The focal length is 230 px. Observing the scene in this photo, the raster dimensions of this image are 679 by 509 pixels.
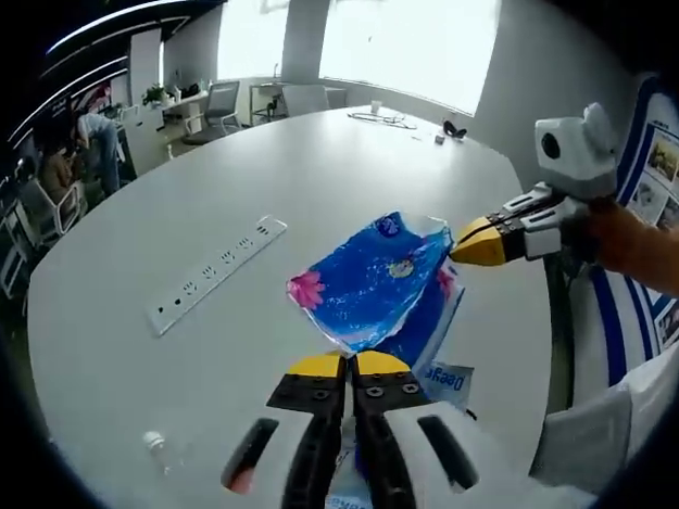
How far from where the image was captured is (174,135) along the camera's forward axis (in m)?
2.89

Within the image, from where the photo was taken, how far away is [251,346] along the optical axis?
0.836 feet

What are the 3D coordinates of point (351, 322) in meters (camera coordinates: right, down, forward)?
(0.007, 0.040, 0.130)

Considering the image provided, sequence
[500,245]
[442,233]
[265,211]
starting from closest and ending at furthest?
[500,245]
[442,233]
[265,211]

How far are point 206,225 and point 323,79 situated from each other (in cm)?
252.9

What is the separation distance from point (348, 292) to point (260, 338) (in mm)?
180

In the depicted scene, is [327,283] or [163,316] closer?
[327,283]

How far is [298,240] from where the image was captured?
39.2cm

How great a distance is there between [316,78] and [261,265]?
2.67 meters

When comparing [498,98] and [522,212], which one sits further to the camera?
[498,98]

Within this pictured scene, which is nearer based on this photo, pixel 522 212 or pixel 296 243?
pixel 522 212

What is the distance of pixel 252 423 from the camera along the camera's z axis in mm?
51

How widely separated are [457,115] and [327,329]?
2220 mm

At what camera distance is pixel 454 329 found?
0.30 meters

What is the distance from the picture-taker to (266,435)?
1.93 inches

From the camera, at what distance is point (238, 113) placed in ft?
9.23

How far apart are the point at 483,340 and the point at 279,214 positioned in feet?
1.41

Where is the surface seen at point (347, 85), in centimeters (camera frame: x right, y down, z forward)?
(6.3, -182.4, 198.0)

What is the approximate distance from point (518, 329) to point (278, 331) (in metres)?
0.40

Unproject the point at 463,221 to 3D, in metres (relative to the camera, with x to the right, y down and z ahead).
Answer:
(0.305, -0.080, 0.503)

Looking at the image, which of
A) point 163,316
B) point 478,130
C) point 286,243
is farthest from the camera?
point 478,130

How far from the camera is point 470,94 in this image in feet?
4.67

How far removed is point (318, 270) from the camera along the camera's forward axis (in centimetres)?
15.3
